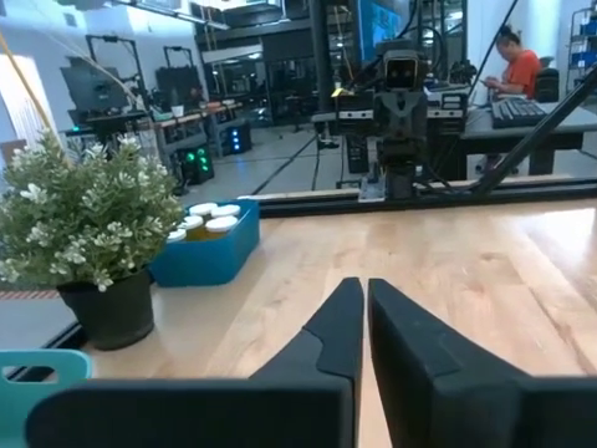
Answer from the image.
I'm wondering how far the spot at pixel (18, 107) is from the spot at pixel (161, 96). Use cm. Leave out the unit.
177
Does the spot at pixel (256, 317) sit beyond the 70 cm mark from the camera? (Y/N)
N
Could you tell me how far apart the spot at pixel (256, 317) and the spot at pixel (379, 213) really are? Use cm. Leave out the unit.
37
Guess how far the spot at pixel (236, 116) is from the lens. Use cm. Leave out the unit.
473
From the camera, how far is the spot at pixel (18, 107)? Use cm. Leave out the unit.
487
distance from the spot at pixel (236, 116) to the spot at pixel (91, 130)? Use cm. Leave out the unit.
150
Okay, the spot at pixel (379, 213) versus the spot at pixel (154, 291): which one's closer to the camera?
spot at pixel (154, 291)
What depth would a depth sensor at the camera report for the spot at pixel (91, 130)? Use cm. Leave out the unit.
405
